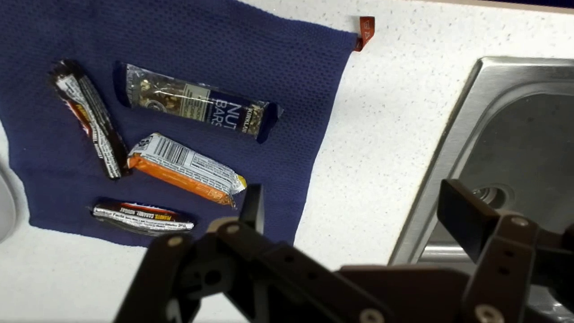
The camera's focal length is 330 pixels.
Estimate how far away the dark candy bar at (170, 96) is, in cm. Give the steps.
True size ≈ 15.7 cm
Edges: (114, 81), (274, 125)
Size in the image = sqrt((274 - 114)^2 + (125 - 81)^2) = 166 px
Depth = focal length * true size / size in the image = 330 * 15.7 / 166 = 31.2 cm
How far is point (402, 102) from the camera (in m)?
0.345
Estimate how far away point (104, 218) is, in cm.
38.8
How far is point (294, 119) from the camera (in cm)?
34.7
